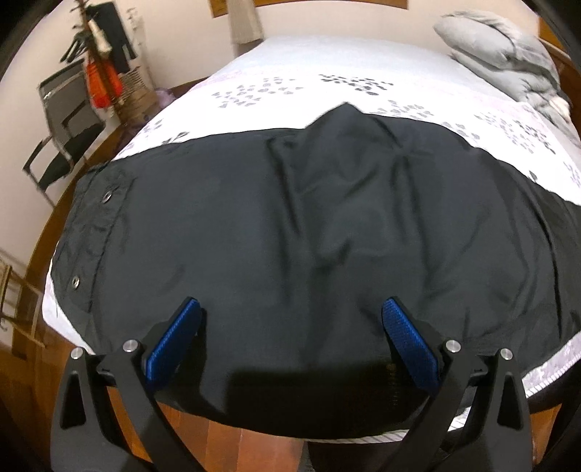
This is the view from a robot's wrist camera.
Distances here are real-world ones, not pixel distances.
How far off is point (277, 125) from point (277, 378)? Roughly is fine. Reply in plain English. Around 285 mm.
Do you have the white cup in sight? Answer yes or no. no
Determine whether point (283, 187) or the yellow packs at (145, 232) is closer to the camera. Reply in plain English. I can't tell, because I don't see any yellow packs.
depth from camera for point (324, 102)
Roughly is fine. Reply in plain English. Roughly 318 mm.
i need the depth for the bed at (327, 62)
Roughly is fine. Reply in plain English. The depth is 547 mm.
